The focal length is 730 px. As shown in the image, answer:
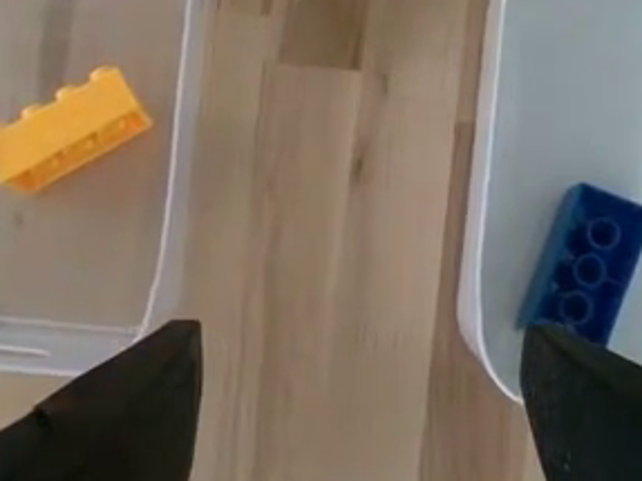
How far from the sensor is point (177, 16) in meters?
0.33

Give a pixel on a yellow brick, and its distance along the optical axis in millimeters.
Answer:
[65, 130], 291 millimeters

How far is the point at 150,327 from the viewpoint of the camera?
1.038ft

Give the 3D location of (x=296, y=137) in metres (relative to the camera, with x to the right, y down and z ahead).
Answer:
(-0.011, -0.046, 0.325)

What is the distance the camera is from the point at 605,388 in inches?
3.37

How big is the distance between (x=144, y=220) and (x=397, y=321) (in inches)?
4.73

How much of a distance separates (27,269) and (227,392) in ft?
0.34

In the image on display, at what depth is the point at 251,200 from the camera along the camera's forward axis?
322 mm

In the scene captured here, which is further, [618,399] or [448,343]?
[448,343]

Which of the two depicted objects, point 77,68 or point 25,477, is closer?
point 25,477

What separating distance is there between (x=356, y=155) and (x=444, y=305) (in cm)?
7.6

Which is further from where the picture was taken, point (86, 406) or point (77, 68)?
point (77, 68)

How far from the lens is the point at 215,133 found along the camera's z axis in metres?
0.33

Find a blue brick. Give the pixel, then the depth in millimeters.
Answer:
[589, 260], 295 millimeters

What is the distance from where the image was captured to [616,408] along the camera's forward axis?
83 mm

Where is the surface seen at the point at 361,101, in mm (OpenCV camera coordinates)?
(18, -62, 326)

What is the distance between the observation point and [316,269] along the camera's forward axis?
32.0 cm

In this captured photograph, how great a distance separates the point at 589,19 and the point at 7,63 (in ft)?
0.87

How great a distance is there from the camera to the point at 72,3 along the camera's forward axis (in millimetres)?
330
